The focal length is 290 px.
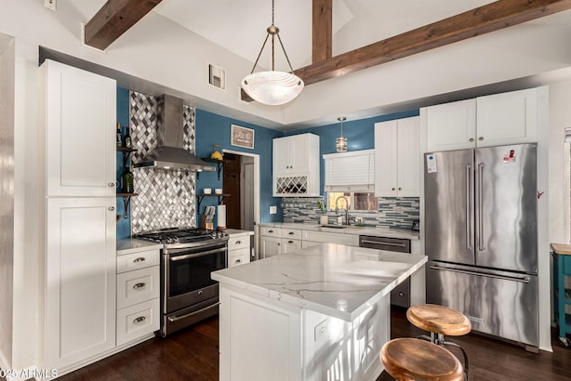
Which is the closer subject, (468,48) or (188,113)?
(468,48)

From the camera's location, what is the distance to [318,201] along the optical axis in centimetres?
484

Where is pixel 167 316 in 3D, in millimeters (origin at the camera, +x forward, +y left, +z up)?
(2856, 1160, -1245)

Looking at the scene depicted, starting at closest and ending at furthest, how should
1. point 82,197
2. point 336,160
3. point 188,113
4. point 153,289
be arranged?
point 82,197
point 153,289
point 188,113
point 336,160

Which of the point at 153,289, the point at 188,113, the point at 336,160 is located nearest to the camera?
the point at 153,289

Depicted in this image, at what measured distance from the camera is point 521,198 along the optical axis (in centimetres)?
266

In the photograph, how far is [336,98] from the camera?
4.10m

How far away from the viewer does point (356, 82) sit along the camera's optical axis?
12.7 ft

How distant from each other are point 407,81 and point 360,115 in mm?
871

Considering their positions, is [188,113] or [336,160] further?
[336,160]

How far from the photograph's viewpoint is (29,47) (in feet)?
7.35

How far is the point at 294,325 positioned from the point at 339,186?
10.8ft

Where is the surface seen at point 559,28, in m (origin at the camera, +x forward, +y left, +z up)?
(2.56, -2.45, 1.45)

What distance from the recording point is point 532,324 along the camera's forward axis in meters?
2.62

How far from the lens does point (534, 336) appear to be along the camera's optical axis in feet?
8.53

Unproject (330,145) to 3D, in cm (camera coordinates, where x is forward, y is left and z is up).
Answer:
(473, -74, 74)

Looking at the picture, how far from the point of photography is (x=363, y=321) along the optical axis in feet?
6.45

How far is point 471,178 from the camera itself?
2.90m

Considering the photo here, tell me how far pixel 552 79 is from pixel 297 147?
3.16 meters

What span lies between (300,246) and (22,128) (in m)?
3.29

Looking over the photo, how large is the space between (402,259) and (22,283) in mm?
2851

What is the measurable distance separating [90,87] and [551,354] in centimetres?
463

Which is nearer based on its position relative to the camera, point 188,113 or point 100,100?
point 100,100
